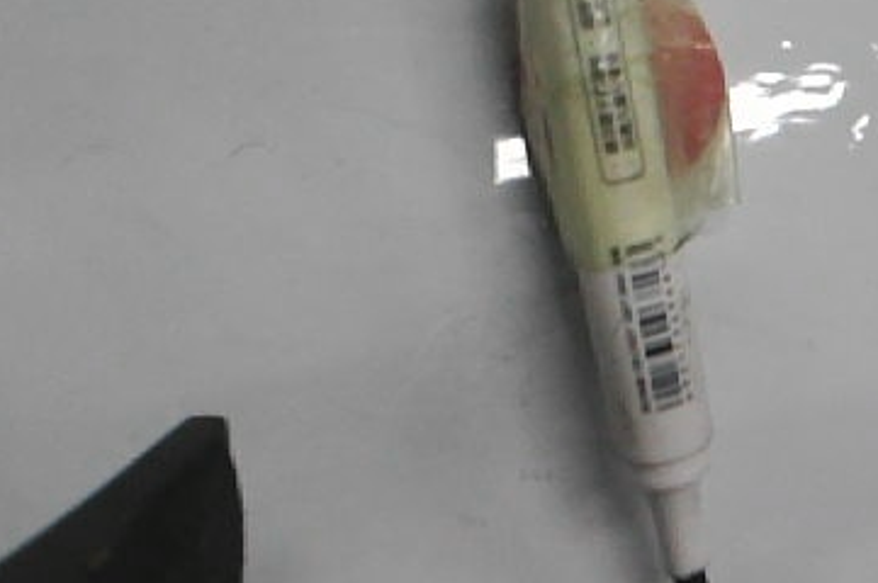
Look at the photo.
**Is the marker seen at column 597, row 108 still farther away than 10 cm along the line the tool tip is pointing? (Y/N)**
N.

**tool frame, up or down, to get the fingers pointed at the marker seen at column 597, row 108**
Up.

